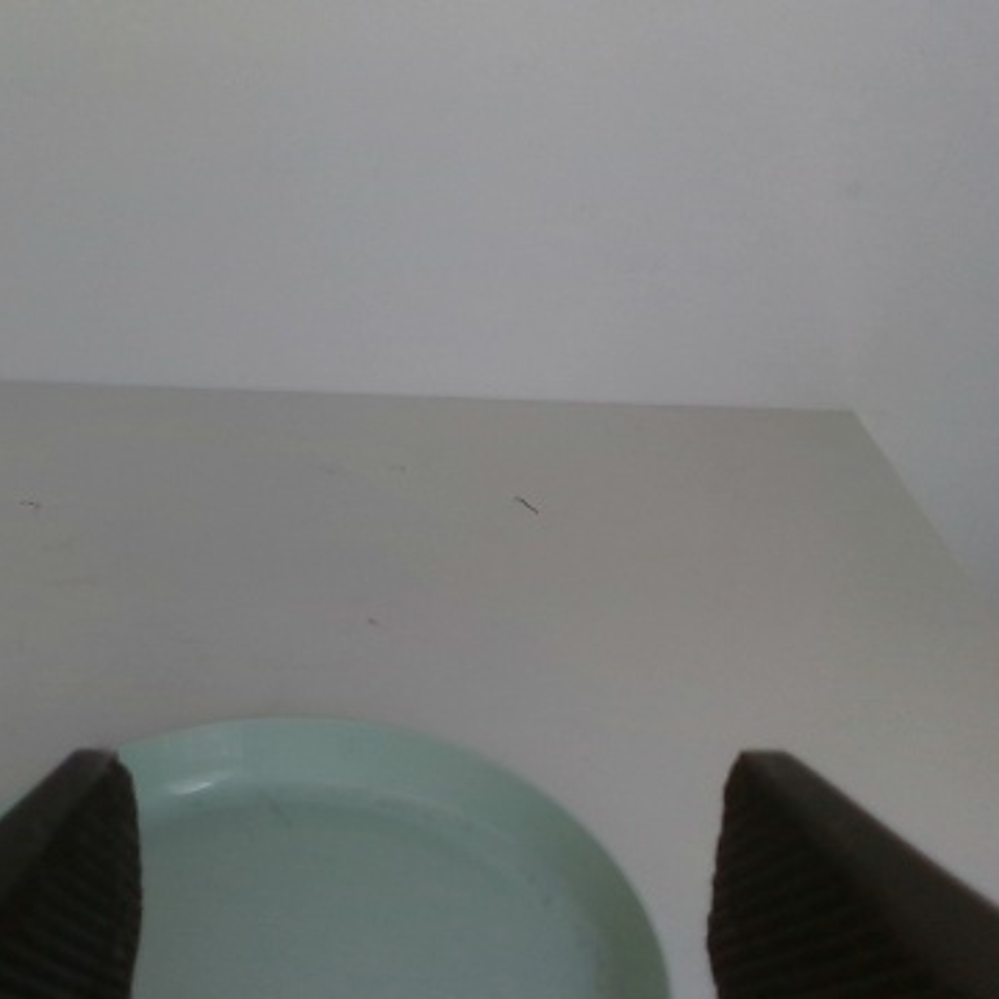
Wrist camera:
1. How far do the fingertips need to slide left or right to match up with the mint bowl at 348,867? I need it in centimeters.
Roughly 1.1 cm to the left for the mint bowl at 348,867.
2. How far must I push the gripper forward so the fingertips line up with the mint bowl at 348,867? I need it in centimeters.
Roughly 18.6 cm.
